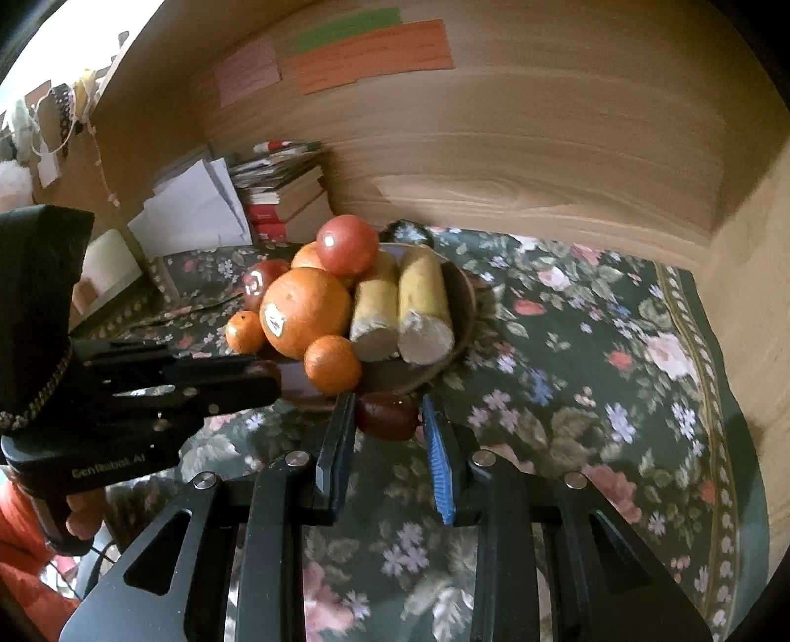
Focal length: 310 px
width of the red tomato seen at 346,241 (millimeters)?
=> 44 millimeters
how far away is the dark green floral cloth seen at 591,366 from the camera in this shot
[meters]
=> 0.179 meters
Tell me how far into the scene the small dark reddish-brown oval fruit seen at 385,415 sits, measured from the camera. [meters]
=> 0.114 meters
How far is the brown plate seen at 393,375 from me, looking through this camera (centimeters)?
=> 19.1 centimeters
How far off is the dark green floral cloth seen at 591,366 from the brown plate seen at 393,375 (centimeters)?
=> 13.9 centimeters
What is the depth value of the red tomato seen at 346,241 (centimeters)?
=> 20.4 centimeters
